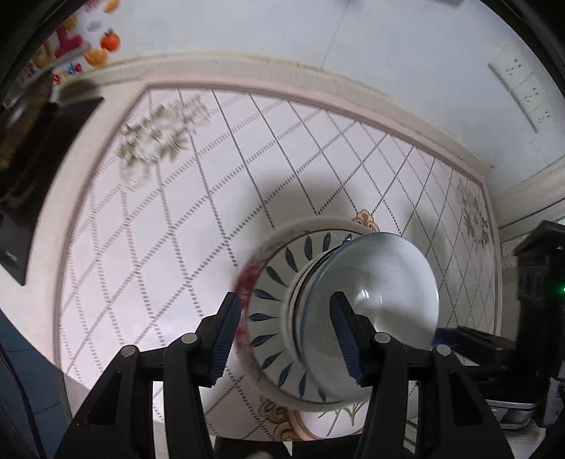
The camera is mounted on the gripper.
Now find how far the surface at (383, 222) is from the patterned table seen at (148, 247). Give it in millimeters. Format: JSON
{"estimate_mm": 309}
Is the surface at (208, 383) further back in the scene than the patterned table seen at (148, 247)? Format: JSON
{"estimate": false}
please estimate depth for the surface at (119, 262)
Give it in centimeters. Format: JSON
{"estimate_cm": 20.7}
